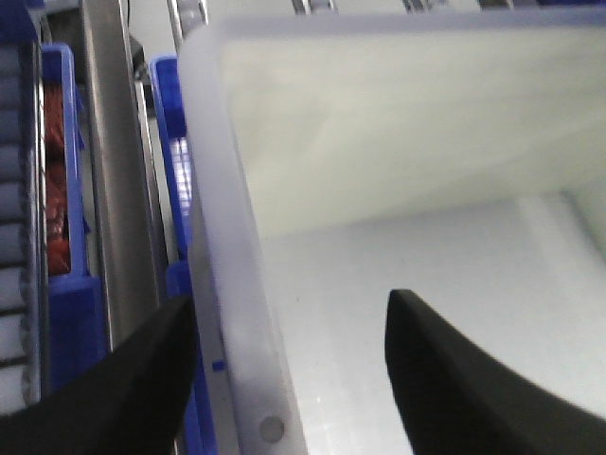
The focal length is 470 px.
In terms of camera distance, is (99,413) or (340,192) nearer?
(99,413)

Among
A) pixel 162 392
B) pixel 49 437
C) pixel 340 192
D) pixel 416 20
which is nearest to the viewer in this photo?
pixel 49 437

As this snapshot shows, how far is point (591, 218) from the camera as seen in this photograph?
454 millimetres

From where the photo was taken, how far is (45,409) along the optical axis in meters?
0.069

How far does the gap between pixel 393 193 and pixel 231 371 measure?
25.7 centimetres

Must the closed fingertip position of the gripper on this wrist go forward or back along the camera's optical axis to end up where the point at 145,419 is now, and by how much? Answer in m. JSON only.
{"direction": "back", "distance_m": 0.039}

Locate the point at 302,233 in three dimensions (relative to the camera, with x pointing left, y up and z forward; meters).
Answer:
(-0.009, -0.023, 0.394)

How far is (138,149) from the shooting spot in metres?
0.395

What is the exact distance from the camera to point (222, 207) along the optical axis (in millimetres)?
165

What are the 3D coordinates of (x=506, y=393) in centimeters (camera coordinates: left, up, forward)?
(-3.4, -3.0, 7.4)

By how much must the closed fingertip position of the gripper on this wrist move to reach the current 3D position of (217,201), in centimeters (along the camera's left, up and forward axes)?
(2.7, 3.2, 4.5)

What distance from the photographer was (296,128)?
0.255m

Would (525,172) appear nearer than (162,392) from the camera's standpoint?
No

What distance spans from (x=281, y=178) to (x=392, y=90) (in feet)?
0.302

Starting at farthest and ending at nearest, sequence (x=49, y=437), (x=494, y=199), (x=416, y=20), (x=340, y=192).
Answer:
(x=494, y=199), (x=340, y=192), (x=416, y=20), (x=49, y=437)

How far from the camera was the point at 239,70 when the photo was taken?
20.7cm

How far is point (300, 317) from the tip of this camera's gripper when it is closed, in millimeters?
252

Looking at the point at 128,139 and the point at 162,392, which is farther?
the point at 128,139

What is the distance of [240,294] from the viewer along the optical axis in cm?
15.2

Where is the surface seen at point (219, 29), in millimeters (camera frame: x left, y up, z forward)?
(30, 74, 196)

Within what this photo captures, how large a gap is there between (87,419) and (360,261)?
13.41 inches

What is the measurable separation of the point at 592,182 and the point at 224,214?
0.418m

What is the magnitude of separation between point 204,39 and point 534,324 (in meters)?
0.361

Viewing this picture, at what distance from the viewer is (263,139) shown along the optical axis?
0.256m

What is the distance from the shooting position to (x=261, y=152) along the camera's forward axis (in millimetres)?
267

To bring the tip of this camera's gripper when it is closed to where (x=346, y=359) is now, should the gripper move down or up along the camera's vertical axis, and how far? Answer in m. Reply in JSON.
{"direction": "down", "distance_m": 0.087}

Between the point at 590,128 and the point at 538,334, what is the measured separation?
173 millimetres
